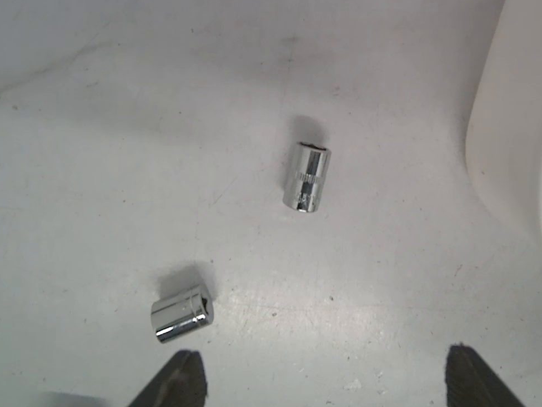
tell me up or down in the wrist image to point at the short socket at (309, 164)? Up
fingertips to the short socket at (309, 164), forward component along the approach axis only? Approx. 72 millimeters
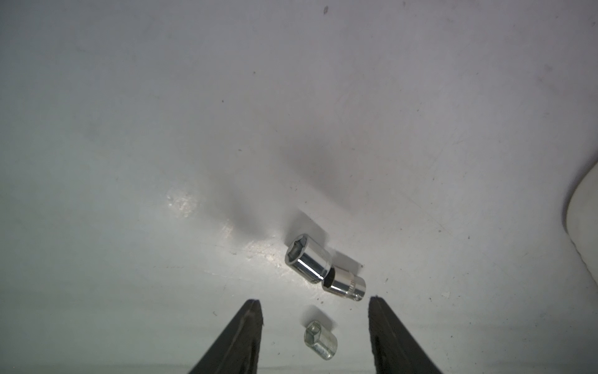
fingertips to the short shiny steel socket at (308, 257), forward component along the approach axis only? Approx. 25 millimeters
